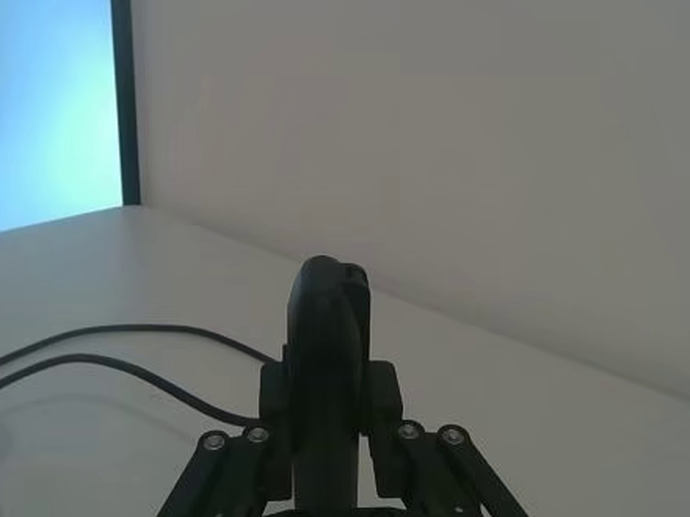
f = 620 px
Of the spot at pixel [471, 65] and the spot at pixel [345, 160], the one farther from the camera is the spot at pixel [345, 160].
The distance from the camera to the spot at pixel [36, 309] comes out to 46.3 cm.
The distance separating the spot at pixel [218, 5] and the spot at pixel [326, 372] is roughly 52.8 cm.
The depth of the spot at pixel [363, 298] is 15.8 cm.
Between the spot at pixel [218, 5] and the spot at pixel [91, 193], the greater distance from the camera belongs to the spot at pixel [91, 193].
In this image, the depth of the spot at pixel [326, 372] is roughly 15.5 cm.
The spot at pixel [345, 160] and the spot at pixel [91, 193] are 55.4 cm apart.
